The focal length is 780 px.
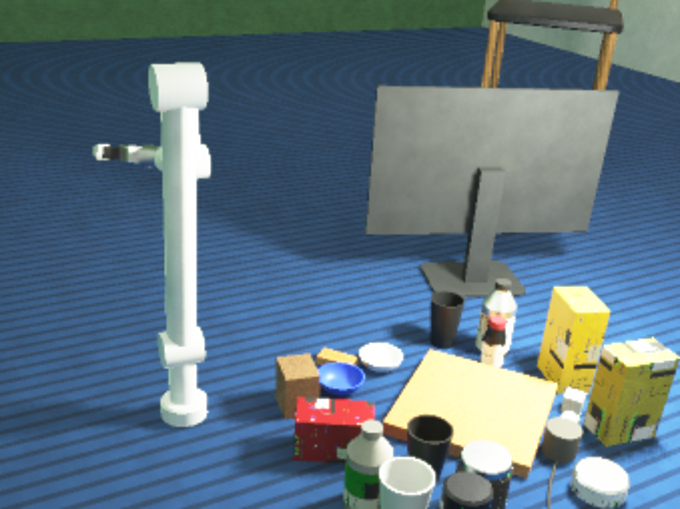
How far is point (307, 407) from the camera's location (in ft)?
4.00

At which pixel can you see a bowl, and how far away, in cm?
(380, 357), 150.0 cm

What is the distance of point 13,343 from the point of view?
1.48 m

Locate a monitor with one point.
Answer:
[484, 169]

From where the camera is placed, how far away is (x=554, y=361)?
143.8 cm

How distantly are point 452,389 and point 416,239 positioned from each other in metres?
0.72

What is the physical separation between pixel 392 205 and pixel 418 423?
0.64 m

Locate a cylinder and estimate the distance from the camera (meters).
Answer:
(562, 439), 1.231 meters

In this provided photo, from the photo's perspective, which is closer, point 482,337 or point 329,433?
point 329,433

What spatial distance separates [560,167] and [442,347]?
0.52m

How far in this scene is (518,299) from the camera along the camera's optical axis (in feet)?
5.79

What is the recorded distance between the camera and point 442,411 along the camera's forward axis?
131.6 cm

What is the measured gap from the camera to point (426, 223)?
1750mm

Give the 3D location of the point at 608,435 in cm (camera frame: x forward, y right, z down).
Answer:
(128.3, 45.1, 30.4)

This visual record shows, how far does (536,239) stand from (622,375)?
2.893ft

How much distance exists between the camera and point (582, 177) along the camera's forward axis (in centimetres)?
176.5

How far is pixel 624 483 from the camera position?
45.62 inches

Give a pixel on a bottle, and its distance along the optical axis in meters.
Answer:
(366, 471), 1.070 meters

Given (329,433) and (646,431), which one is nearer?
(329,433)

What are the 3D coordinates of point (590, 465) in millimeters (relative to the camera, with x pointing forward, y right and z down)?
(1193, 392, 330)

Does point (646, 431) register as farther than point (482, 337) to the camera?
No
